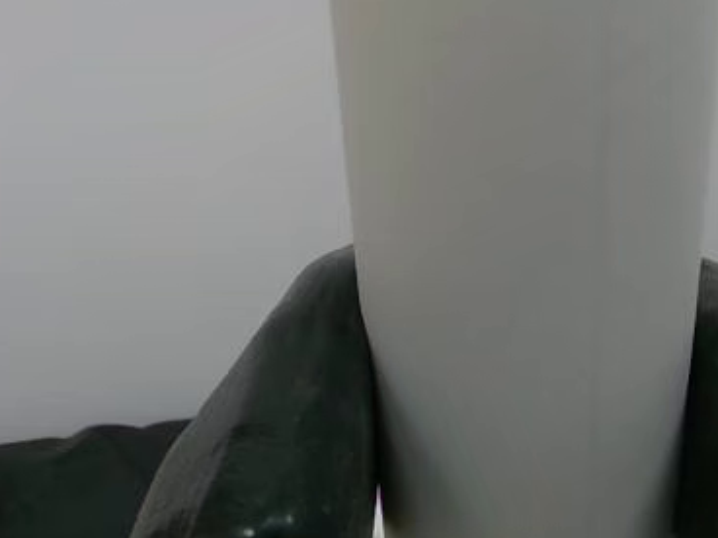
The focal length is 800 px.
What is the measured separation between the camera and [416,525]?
0.08 metres

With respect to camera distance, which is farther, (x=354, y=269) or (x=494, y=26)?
(x=354, y=269)

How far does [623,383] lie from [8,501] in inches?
19.46

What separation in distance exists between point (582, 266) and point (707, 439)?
23 millimetres

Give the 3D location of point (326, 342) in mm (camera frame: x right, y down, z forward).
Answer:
(-3, 6, 71)

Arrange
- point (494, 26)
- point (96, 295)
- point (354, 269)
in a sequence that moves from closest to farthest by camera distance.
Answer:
point (494, 26)
point (354, 269)
point (96, 295)

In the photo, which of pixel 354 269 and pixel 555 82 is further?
pixel 354 269

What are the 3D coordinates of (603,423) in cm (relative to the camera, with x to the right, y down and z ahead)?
(2.1, 1.4, 6.8)

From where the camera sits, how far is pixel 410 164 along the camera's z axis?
0.211 feet

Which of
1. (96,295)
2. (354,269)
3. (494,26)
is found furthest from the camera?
(96,295)

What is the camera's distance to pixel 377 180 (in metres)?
0.07

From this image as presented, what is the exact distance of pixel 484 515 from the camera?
74mm

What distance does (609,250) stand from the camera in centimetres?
6.2

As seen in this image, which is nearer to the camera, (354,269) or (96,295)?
(354,269)

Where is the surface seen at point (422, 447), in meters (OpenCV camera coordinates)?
(0.006, 0.017, 0.074)

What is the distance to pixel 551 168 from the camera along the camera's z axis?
6.0cm

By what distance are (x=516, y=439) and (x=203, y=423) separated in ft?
0.09

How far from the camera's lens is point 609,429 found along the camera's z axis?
68 mm

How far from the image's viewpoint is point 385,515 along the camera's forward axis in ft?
0.28

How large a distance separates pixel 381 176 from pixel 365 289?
12mm

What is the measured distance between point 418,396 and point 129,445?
54.0 cm

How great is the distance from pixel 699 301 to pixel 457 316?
2.4 centimetres

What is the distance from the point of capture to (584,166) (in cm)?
6.0
